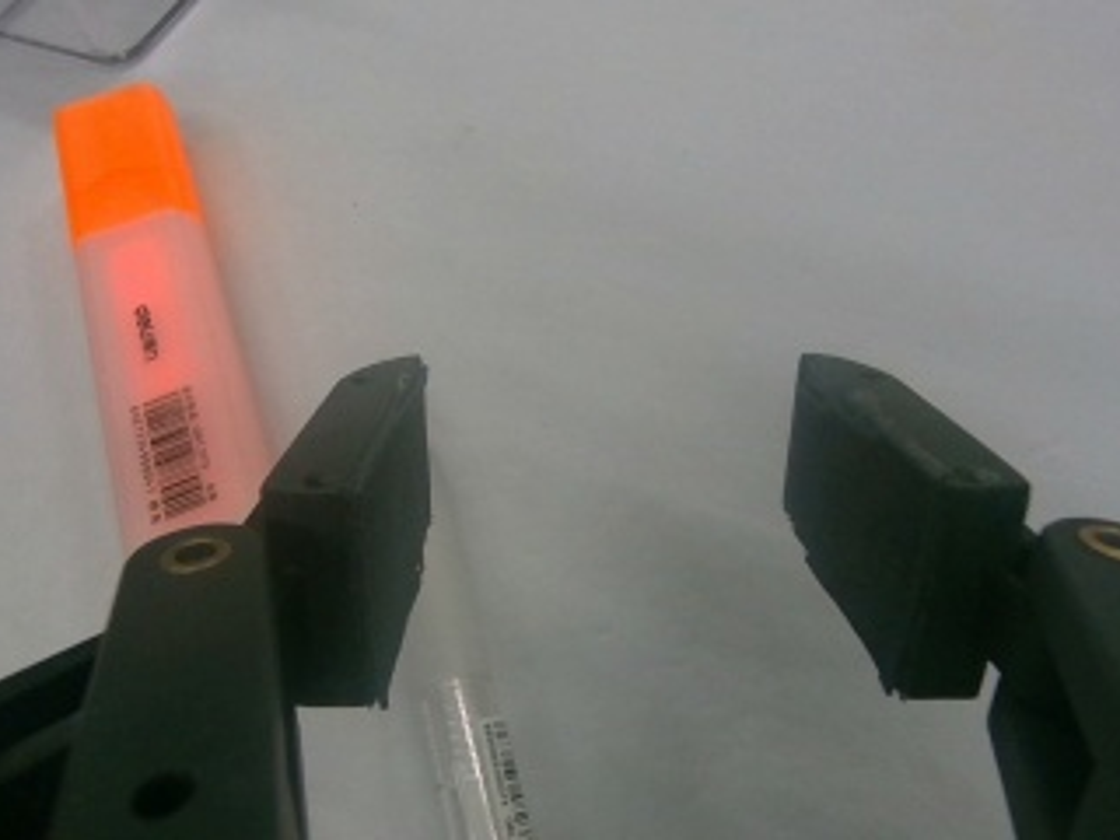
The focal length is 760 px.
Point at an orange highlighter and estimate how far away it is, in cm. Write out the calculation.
Pixel: (183, 428)
Edges: (89, 328), (221, 295)
Size in pixels = √((221 − 89)² + (328 − 295)²) = 136 px
Physical size ≈ 2.3 cm
Depth = focal length × physical size ÷ size in pixels = 760 × 2.3 ÷ 136 = 12.9 cm
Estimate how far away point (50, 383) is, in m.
0.149
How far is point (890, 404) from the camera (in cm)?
8.7
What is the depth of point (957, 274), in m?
0.153
